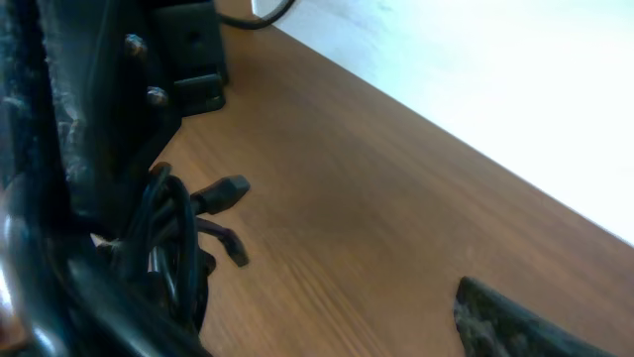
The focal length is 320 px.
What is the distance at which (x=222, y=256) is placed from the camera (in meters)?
0.445

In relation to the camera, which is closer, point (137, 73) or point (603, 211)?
point (137, 73)

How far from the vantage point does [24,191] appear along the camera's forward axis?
0.068m

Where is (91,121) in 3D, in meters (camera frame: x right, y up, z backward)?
(-0.057, 0.014, -0.081)

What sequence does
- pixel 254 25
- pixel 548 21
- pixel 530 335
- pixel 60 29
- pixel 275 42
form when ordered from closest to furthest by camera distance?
pixel 530 335 → pixel 60 29 → pixel 548 21 → pixel 275 42 → pixel 254 25

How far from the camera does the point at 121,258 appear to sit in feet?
0.277

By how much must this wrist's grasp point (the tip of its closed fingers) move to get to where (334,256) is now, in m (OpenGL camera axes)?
(0.028, -0.075, -0.353)

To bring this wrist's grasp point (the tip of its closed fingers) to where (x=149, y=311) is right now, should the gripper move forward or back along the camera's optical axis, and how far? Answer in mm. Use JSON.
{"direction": "back", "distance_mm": 24}

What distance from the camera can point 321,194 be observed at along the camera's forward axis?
522mm

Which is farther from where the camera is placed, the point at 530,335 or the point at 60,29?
the point at 60,29

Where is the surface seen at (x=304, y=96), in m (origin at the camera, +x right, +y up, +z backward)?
(-0.022, 0.177, -0.709)

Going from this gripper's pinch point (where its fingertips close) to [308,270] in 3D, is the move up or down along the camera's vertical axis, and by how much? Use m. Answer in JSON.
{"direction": "down", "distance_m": 0.091}

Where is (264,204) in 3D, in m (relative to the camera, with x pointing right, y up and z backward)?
(-0.078, -0.043, -0.505)

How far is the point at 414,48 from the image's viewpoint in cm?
60.7

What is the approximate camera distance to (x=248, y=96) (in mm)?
706

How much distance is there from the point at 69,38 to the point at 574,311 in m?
0.543

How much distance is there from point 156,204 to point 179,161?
19.71 inches

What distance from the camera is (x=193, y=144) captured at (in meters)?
0.599

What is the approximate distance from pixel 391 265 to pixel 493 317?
0.382m

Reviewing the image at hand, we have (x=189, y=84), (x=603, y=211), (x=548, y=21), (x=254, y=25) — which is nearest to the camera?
(x=189, y=84)

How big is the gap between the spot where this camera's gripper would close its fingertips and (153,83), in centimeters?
9.4

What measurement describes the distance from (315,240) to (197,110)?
13.52 inches

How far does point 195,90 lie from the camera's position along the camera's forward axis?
0.466 ft

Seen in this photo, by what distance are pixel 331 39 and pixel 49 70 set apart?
767 mm

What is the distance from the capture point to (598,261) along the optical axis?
1.470ft

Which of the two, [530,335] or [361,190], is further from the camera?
[361,190]

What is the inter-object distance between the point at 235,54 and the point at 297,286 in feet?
2.143
